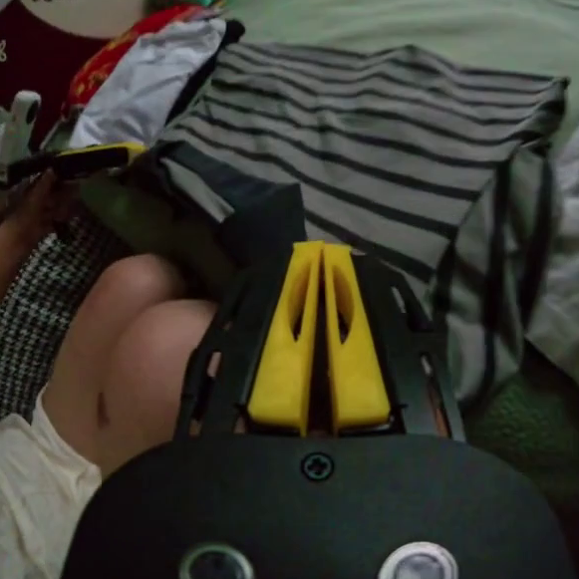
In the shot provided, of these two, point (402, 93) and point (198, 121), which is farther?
point (198, 121)

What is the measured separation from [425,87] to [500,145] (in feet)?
0.470

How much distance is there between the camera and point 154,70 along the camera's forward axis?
1.556 ft

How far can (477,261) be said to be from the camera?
0.196m

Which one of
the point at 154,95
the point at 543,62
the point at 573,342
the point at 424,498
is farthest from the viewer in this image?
the point at 154,95

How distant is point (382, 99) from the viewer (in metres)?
0.288

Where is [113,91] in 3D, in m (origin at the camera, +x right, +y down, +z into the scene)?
(-0.457, -0.460, 0.503)

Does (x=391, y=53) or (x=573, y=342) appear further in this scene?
(x=391, y=53)

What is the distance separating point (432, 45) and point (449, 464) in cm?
57.0

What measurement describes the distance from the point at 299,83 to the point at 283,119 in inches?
3.60

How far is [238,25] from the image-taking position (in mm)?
479

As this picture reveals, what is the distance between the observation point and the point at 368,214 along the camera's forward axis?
248 millimetres

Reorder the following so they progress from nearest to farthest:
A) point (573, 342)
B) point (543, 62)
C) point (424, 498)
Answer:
1. point (424, 498)
2. point (573, 342)
3. point (543, 62)

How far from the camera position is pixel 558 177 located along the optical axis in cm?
16.7

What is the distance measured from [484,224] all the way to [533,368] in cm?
13.5

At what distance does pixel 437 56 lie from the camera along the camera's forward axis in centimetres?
26.3

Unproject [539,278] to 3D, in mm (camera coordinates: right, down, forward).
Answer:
(200, -3, 166)

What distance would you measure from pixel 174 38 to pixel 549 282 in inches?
33.31

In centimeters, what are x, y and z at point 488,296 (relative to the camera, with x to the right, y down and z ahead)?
(16.6, 1.0, 19.5)

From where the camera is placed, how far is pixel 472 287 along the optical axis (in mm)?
200

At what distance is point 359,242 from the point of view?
9.69 inches

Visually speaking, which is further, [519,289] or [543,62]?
[543,62]

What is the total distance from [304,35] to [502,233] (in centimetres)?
59.3
